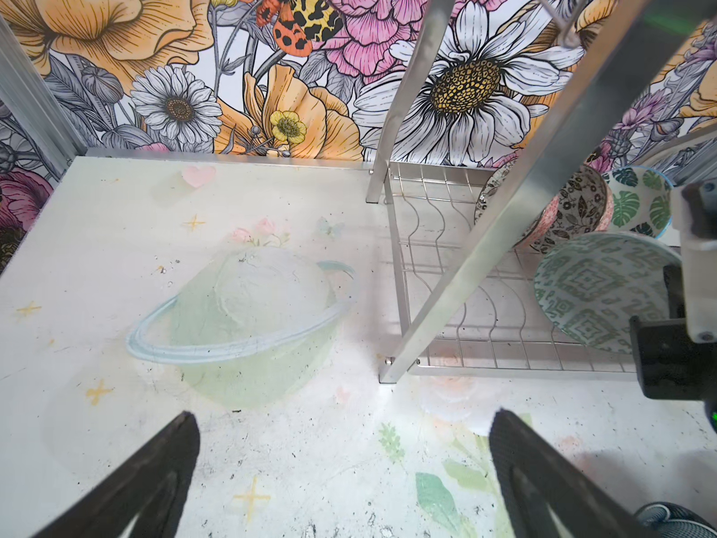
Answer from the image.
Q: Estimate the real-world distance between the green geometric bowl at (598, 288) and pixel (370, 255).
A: 26.0 cm
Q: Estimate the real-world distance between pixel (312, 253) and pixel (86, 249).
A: 29.2 cm
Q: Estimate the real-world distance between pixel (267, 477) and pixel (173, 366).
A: 14.9 cm
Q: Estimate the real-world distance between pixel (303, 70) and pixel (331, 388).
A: 41.0 cm
